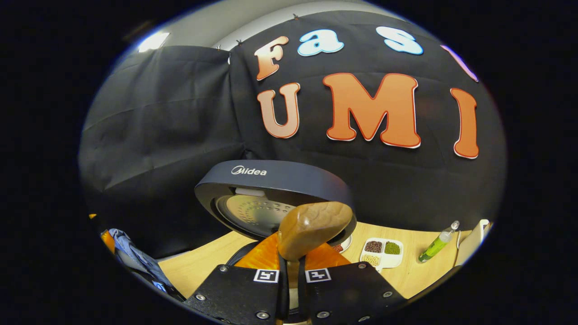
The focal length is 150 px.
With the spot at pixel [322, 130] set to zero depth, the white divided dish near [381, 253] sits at -9.5 inches.
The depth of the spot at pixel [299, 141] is 25.1 inches.
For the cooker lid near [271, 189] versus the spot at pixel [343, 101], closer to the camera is the cooker lid near [271, 189].
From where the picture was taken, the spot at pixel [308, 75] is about 19.4 inches away.
